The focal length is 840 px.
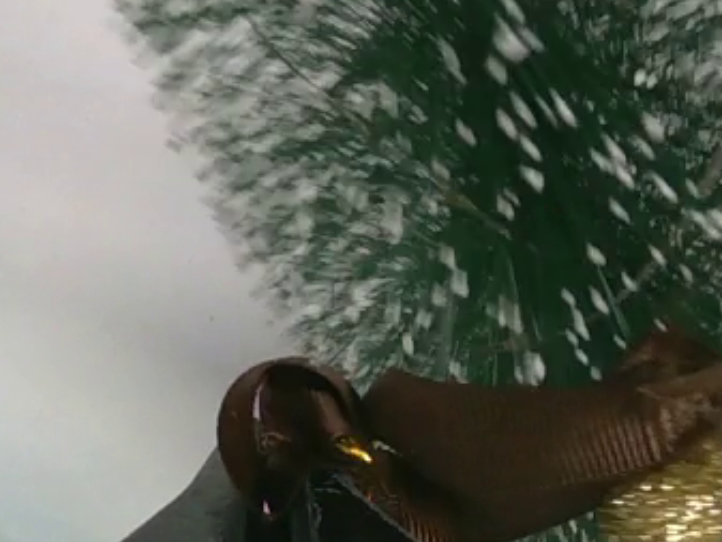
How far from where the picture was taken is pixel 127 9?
451 millimetres

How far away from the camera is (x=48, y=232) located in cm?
43.2

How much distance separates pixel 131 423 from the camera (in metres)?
0.40

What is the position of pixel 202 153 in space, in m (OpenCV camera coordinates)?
(-0.081, -0.059, 0.426)

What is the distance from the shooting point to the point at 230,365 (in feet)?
1.31

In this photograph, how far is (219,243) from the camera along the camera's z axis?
0.41 metres

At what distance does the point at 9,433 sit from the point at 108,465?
5.9 cm

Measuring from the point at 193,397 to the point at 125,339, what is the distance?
0.156 feet

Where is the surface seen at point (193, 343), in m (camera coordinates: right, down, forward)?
(-0.083, 0.036, 0.406)

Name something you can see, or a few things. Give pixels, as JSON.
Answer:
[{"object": "brown ribbon ornament", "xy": [532, 450]}]

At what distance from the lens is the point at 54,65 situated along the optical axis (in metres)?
0.45

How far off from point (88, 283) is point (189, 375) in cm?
7.5

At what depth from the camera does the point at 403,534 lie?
91 mm

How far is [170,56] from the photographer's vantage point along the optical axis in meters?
0.44

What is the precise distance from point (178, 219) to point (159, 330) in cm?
5.7
